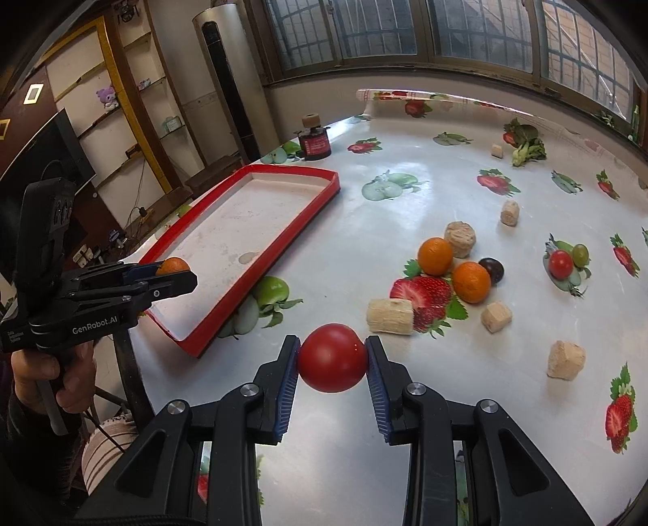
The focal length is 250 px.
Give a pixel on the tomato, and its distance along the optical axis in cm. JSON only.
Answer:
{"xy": [332, 357], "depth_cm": 10.0}

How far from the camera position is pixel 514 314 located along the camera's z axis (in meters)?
0.181

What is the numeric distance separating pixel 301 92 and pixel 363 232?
1872 millimetres

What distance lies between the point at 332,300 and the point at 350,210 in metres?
0.139

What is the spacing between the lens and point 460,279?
0.190m

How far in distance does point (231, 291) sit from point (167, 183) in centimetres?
207.4

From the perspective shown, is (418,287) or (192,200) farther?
(192,200)

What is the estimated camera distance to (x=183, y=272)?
17.7 centimetres

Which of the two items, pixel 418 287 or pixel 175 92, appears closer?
pixel 418 287

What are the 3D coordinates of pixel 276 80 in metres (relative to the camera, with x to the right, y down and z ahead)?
(-0.456, -1.672, 1.577)

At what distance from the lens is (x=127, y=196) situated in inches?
56.96

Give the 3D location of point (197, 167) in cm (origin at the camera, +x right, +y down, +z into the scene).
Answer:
(-116.0, -97.6, 180.3)

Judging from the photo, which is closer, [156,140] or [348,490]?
[348,490]

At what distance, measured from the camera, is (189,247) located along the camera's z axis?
333 mm

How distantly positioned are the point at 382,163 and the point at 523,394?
0.391 m

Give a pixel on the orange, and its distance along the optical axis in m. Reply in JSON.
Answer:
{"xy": [173, 266], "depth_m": 0.179}

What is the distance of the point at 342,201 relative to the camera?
1.095 ft

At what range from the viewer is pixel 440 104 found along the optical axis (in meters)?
0.464

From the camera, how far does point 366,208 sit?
31.2cm
